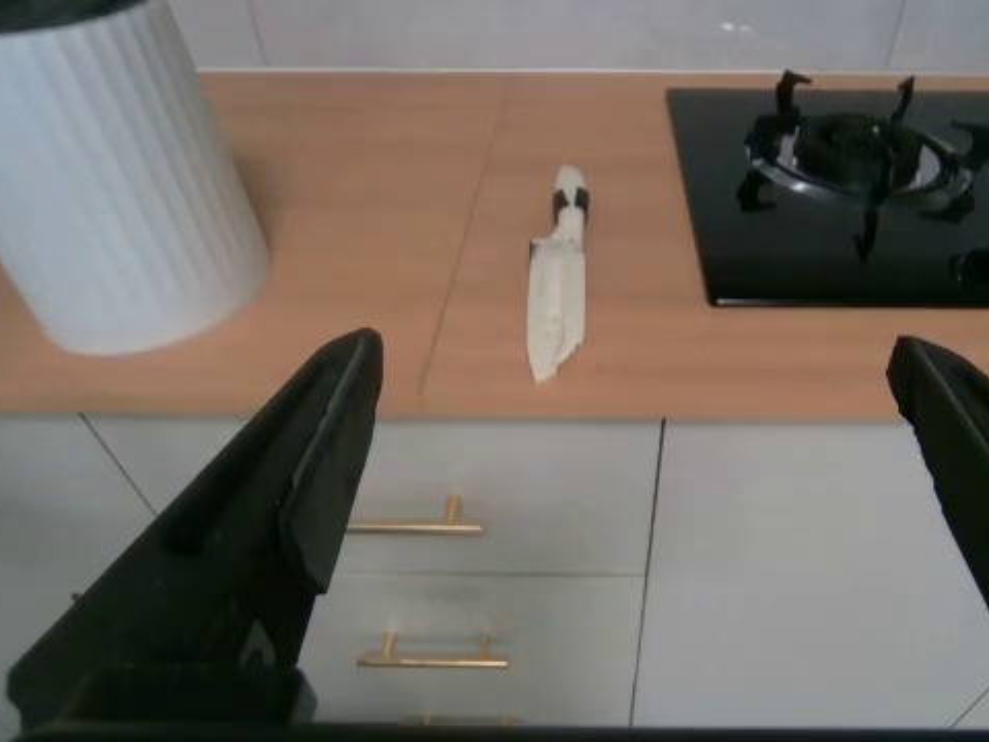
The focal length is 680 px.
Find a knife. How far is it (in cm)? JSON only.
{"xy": [557, 287], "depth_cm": 48.1}
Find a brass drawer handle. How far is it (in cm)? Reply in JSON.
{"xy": [456, 526], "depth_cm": 50.4}
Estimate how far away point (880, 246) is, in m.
0.55
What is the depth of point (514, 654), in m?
0.72
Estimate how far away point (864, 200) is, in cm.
59.4
